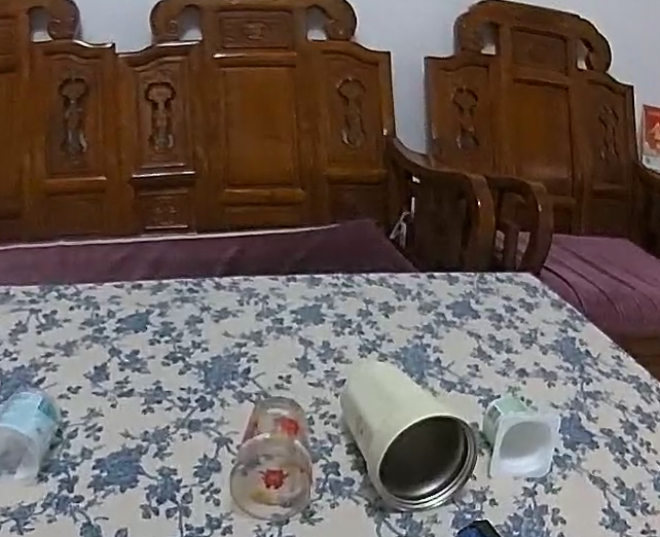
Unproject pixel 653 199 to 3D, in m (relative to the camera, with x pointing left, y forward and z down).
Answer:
(-0.975, 1.711, -0.230)

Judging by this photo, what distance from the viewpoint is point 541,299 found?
967 mm

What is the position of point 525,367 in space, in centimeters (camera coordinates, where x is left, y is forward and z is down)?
(-24.6, 75.3, 11.5)

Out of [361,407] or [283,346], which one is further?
[283,346]

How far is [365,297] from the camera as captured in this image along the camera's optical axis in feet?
3.011

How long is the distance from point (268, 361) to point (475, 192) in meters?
0.574

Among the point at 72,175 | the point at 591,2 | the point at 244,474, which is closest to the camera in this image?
the point at 244,474

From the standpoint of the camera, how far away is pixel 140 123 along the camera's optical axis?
150.7 cm

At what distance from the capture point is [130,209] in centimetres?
151.8

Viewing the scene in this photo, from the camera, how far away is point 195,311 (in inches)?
33.10

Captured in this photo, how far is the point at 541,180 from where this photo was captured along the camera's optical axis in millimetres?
1745

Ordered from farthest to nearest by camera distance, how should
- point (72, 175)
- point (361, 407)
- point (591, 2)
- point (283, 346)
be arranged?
point (591, 2) > point (72, 175) > point (283, 346) > point (361, 407)

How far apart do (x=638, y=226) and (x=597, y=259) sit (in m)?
0.397

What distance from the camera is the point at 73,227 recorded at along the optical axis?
4.892 feet

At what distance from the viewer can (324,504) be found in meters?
0.498

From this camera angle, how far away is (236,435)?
0.579 meters

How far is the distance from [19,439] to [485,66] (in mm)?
1571

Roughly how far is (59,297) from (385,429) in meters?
0.575

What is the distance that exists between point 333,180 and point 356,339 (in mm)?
888

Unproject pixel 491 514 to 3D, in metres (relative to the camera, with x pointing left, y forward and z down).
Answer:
(-0.145, 0.497, 0.201)

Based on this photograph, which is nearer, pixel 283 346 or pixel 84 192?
pixel 283 346

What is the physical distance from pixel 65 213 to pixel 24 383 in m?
0.950
